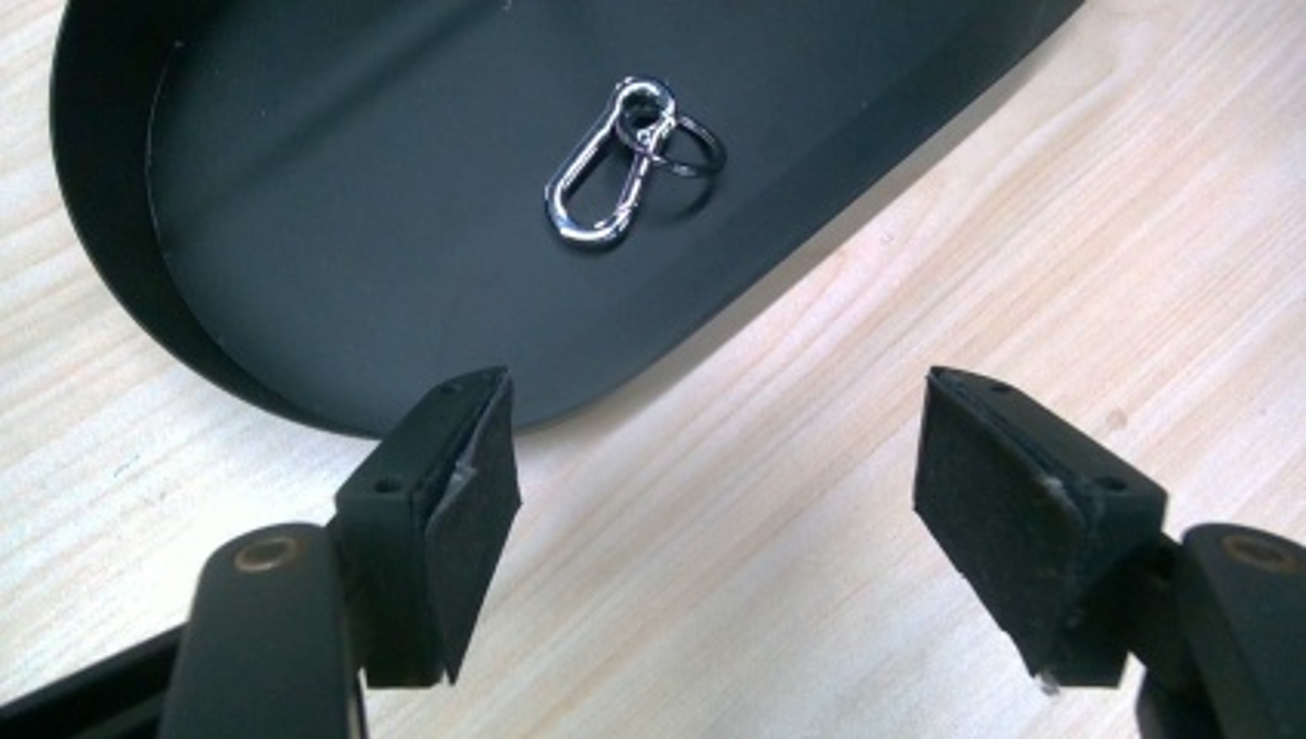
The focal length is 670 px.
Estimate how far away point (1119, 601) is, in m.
0.069
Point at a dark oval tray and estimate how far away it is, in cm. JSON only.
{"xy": [315, 146], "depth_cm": 17.3}
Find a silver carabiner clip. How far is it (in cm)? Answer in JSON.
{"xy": [642, 93], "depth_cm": 18.5}
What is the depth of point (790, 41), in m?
0.195
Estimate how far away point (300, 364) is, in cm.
16.6
